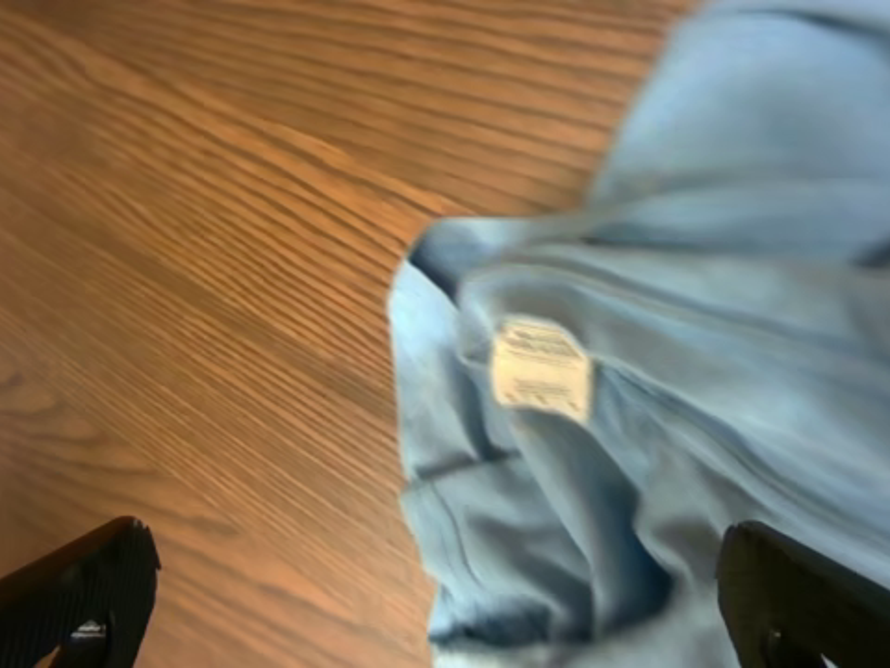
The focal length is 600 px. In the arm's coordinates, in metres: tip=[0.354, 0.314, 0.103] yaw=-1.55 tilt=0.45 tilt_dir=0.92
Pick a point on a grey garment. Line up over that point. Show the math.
Grey garment: pixel (781, 277)
Spot straight below the gripper: (541, 412)
Offset right in the picture ~ 0.057 m
Offset up in the picture ~ 0.040 m
Picture right, in the arm's axes = (cos(yaw), sin(yaw)) = (cos(-1.55), sin(-1.55)) = (0.021, -1.000)
Picture up, in the arm's axes = (-sin(yaw), cos(yaw)) = (1.000, 0.021)
Move = offset right * picture right + offset up * picture up = 0.057 * (0.021, -1.000) + 0.040 * (1.000, 0.021) = (0.041, -0.056) m
Target = tip + move = (0.354, 0.314) + (0.041, -0.056) = (0.395, 0.258) m
Distance to move = sqrt(0.041**2 + (-0.056)**2) = 0.069 m
Lined up before moving (within 0.02 m)? 0.069 >= 0.02, so no
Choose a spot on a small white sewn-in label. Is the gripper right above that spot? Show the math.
Small white sewn-in label: pixel (542, 368)
Spot straight below the gripper: (541, 412)
Offset right in the picture ~ 0.001 m
Offset up in the picture ~ 0.014 m
Picture right, in the arm's axes = (cos(yaw), sin(yaw)) = (cos(-1.55), sin(-1.55)) = (0.021, -1.000)
Picture up, in the arm's axes = (-sin(yaw), cos(yaw)) = (1.000, 0.021)
Move = offset right * picture right + offset up * picture up = 0.001 * (0.021, -1.000) + 0.014 * (1.000, 0.021) = (0.014, -0.001) m
Target = tip + move = (0.354, 0.314) + (0.014, -0.001) = (0.368, 0.313) m
Distance to move = sqrt(0.014**2 + (-0.001)**2) = 0.014 m
Lined up (within 0.02 m)? 0.014 < 0.02, so yes
